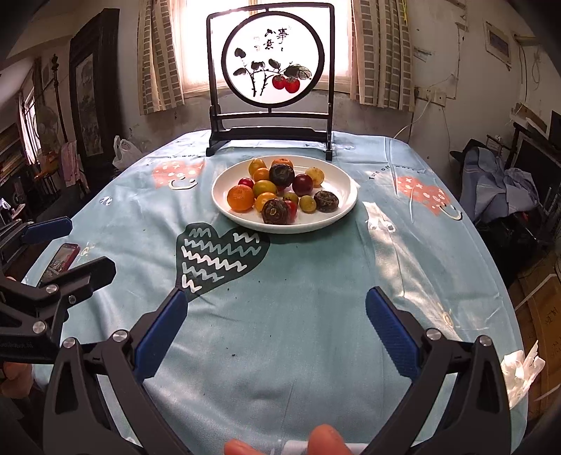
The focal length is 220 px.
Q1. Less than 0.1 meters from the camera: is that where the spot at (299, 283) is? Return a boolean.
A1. False

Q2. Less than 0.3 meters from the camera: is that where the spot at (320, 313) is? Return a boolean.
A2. True

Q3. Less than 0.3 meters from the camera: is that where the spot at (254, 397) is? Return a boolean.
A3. True

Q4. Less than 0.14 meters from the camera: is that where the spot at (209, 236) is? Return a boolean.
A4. False

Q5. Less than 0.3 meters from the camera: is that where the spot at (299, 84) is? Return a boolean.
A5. False

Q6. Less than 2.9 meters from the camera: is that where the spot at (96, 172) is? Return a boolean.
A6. True

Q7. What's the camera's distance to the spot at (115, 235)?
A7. 0.326 meters.

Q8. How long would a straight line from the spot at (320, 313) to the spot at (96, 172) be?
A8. 2.013 meters.

